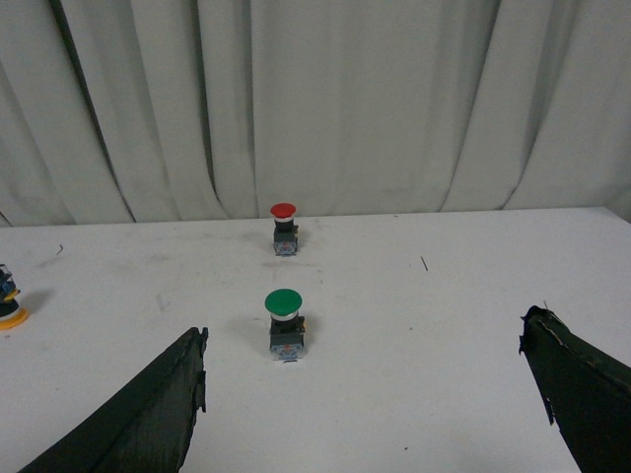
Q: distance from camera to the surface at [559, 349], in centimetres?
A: 8.6 centimetres.
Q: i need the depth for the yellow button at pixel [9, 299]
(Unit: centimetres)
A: 47.9 centimetres.
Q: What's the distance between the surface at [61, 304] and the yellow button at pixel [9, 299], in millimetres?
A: 60 millimetres.
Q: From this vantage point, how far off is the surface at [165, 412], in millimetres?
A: 79 millimetres.
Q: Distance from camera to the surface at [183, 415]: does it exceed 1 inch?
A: Yes.
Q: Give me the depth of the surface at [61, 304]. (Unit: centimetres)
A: 52.7 centimetres.
